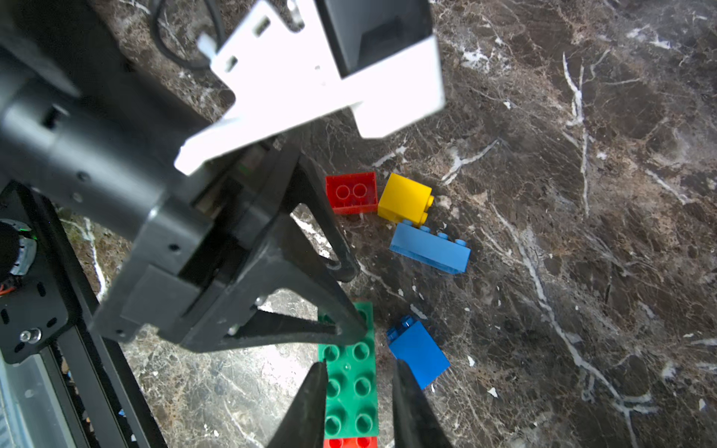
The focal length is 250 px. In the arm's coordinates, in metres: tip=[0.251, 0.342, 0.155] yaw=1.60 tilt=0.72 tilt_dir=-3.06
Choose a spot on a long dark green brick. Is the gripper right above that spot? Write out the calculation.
Long dark green brick: pixel (351, 372)
Spot straight below the gripper: (360, 352)
Offset right in the picture ≈ -0.005 m
Offset up in the picture ≈ -0.009 m
Picture right, in the arm's axes = (cos(yaw), sin(yaw)) = (cos(1.60), sin(1.60)) = (-0.029, 1.000)
Picture up, in the arm's axes = (-sin(yaw), cos(yaw)) = (-1.000, -0.029)
Move = offset right * picture right + offset up * picture up = -0.005 * (-0.029, 1.000) + (-0.009) * (-1.000, -0.029) = (0.009, -0.005) m
New position = tip + move = (0.251, 0.342) + (0.009, -0.005) = (0.260, 0.337) m
Length of the move = sqrt(0.009^2 + (-0.005)^2) = 0.010 m
Lined up (within 0.02 m)? 0.010 < 0.02, so yes
